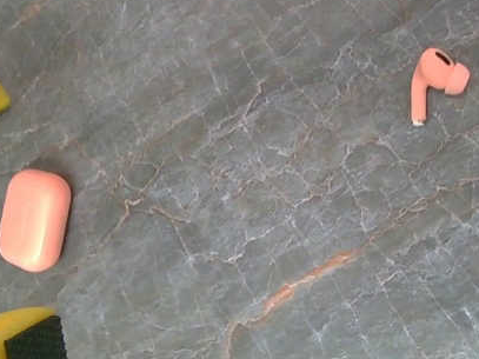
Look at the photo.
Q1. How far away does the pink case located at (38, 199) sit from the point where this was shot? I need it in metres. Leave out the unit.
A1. 0.275

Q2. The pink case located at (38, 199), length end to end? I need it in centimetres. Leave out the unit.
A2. 5.9

